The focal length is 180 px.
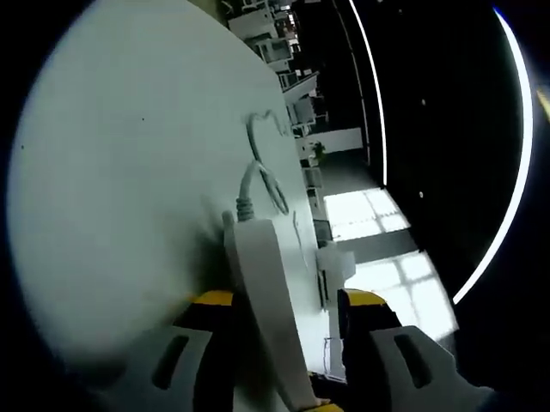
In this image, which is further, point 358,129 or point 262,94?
point 358,129

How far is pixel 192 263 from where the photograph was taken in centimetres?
9.1

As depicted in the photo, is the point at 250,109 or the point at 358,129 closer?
the point at 250,109

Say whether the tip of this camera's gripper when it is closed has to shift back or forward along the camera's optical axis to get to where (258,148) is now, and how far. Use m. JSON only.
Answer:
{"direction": "forward", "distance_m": 0.141}

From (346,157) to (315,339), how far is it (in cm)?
627.6

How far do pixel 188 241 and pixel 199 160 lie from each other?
58 millimetres

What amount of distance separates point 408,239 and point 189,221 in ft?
12.25

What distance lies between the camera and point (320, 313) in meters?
0.83

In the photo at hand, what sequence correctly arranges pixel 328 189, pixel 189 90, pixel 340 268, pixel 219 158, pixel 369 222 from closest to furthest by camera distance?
pixel 189 90 → pixel 219 158 → pixel 340 268 → pixel 369 222 → pixel 328 189

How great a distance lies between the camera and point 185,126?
10.0cm

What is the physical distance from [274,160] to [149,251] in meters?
0.33

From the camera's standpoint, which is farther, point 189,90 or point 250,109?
point 250,109

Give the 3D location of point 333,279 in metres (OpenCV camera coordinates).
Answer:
(0.281, 0.450, 1.020)

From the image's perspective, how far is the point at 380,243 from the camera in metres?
3.03

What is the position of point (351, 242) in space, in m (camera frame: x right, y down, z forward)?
(1.216, 0.692, 3.244)

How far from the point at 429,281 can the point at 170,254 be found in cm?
334.8

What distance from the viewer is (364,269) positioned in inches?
107.58

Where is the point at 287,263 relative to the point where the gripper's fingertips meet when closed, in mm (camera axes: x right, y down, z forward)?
(3, 58, 203)

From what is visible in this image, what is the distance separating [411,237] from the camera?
2.88 m

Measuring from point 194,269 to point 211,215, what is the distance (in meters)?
0.04

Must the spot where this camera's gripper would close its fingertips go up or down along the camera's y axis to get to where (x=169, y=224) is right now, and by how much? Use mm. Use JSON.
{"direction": "up", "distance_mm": 41}

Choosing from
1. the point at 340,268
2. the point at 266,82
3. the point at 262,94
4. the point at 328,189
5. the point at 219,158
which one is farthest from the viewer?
the point at 328,189

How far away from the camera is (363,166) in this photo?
5563 mm

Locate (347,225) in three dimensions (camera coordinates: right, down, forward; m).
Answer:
(1.306, 0.413, 3.740)

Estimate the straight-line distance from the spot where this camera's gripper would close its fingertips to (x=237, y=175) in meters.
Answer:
0.11

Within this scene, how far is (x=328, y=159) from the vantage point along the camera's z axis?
6211mm

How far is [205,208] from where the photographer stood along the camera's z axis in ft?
0.38
